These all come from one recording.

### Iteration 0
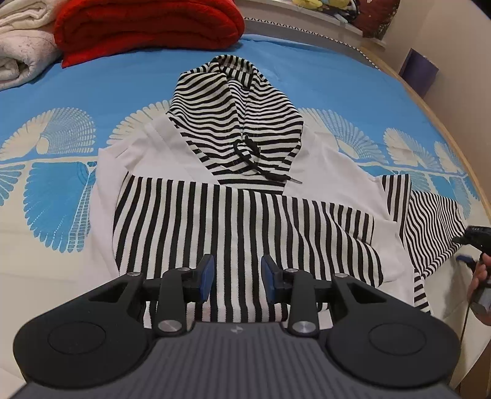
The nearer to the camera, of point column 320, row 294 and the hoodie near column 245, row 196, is point column 320, row 294.

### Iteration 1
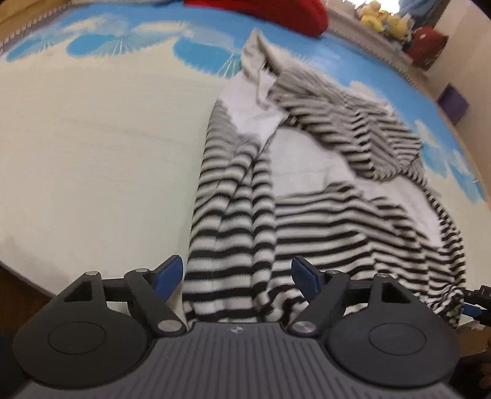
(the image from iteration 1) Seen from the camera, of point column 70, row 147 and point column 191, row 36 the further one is point column 191, row 36.

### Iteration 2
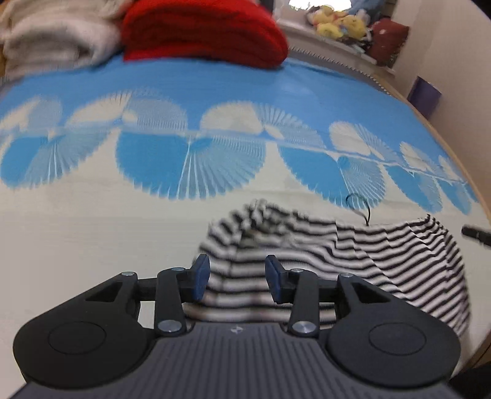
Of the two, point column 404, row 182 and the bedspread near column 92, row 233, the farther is point column 404, row 182.
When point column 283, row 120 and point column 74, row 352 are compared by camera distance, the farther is point column 283, row 120.
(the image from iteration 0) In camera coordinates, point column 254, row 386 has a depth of 1.5 in.
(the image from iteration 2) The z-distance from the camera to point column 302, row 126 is 19.7 in.
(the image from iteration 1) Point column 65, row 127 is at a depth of 8.9 in.
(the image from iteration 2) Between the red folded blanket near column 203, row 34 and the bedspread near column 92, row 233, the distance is 25.4 in.
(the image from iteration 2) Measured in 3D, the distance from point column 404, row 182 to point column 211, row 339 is 24.1 in.
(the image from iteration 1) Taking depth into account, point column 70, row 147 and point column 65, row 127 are 1.7 in apart.
